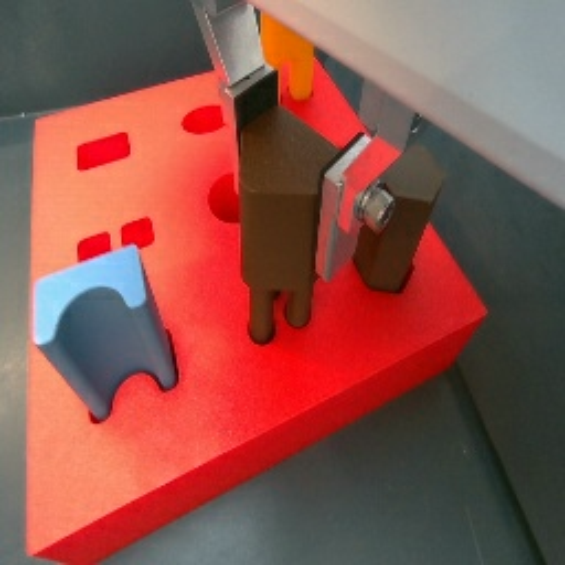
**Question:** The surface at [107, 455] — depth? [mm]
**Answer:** Roughly 148 millimeters

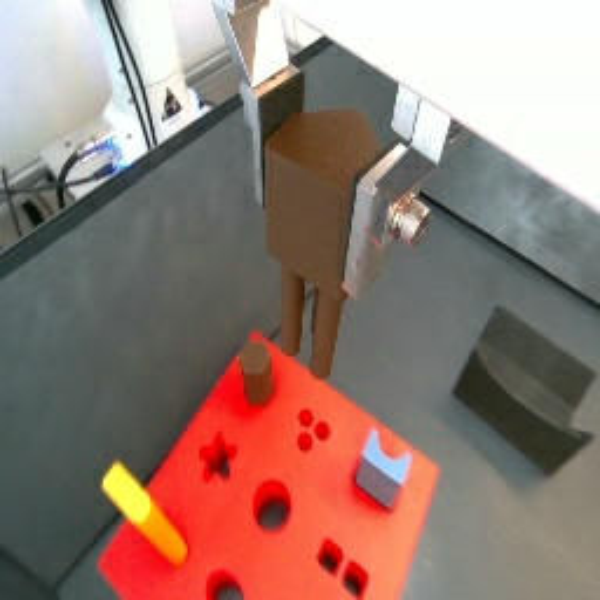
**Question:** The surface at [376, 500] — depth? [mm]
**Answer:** Roughly 345 millimeters

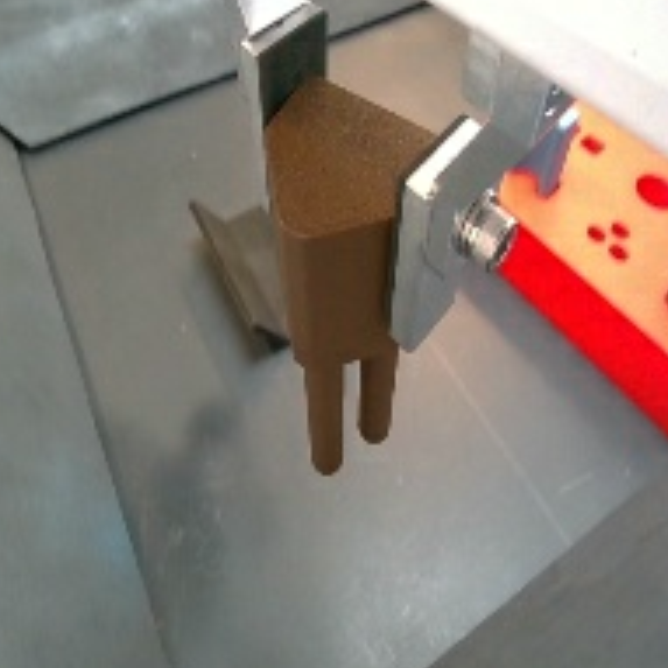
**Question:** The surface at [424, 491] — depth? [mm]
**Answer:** Roughly 377 millimeters

